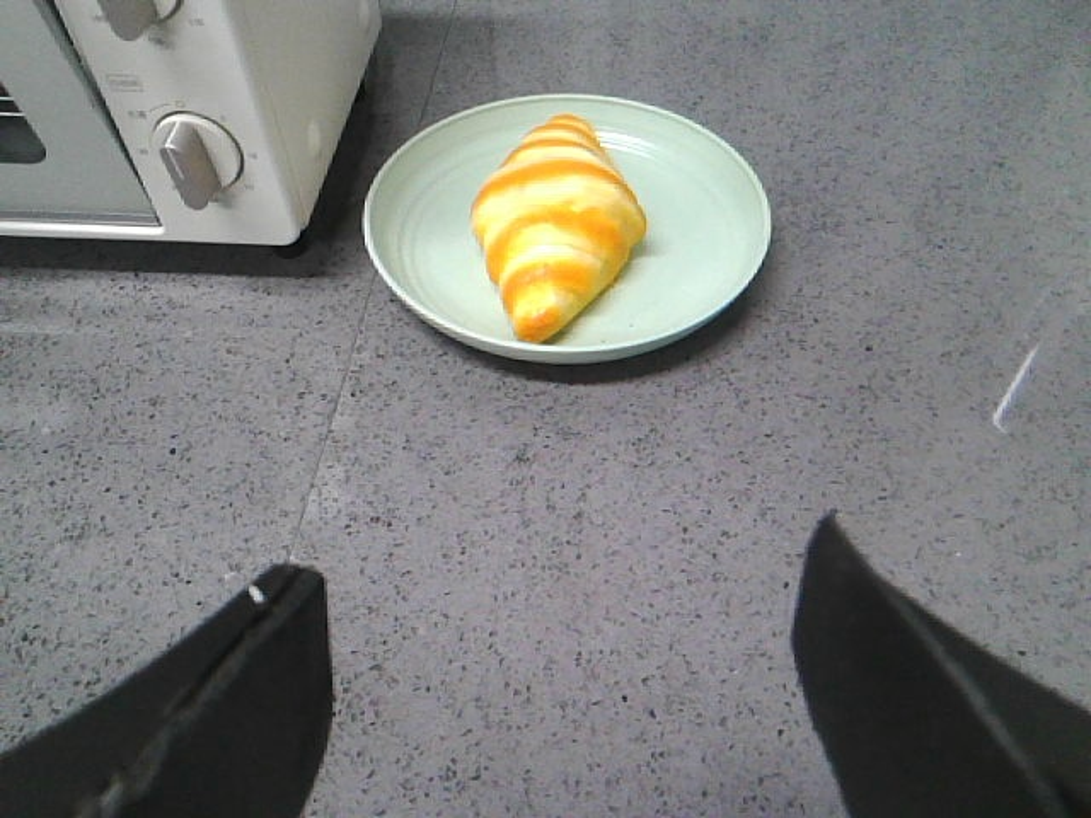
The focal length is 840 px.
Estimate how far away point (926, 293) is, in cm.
40.7
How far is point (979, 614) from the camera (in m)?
0.302
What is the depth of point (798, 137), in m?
0.492
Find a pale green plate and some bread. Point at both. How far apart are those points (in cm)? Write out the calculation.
Pale green plate: pixel (699, 256), depth ≈ 41.7 cm
Bread: pixel (558, 222), depth ≈ 37.6 cm
Gap across the image ≈ 7.2 cm
Depth gap = 41.7 - 37.6 = 4.1 cm
Distance = sqrt(gap across the image^2 + depth gap^2) = sqrt(7.2^2 + 4.1^2) = 8.3 cm
